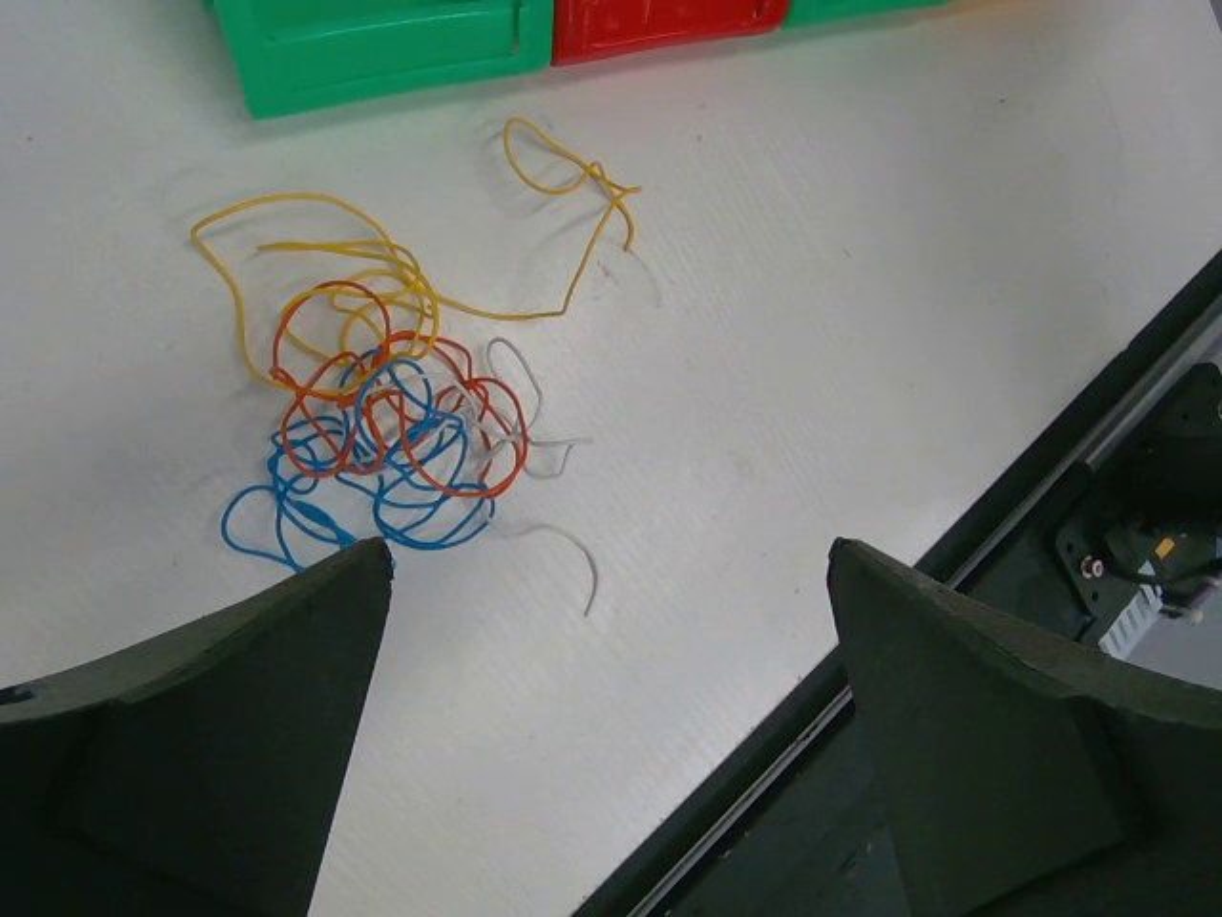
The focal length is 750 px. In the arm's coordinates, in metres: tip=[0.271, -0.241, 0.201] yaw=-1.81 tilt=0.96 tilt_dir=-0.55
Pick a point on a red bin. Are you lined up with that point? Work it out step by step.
Red bin: at (592, 27)
Going straight down, the gripper lands at: (440, 513)
Error right in the picture ≈ 0.055 m
Error up in the picture ≈ 0.201 m
Picture right, in the arm's axes = (cos(yaw), sin(yaw)) = (cos(-1.81), sin(-1.81)) = (-0.237, -0.972)
Picture up, in the arm's axes = (-sin(yaw), cos(yaw)) = (0.972, -0.237)
Move = error right × picture right + error up × picture up = 0.055 × (-0.237, -0.972) + 0.201 × (0.972, -0.237) = (0.182, -0.101) m
Goal = tip + move = (0.271, -0.241) + (0.182, -0.101) = (0.453, -0.342) m
Length of the move = √(0.182² + (-0.101)²) = 0.208 m
Lined up (within 0.02 m)? 0.208 ≥ 0.02, so no
